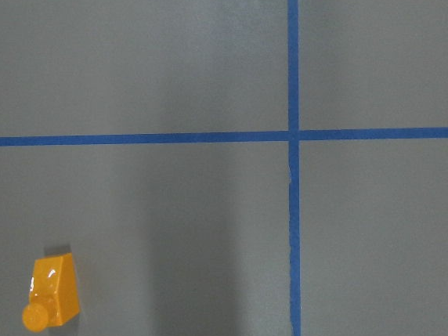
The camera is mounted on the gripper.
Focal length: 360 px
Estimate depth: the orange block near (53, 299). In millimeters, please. 346
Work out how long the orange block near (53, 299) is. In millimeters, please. 66
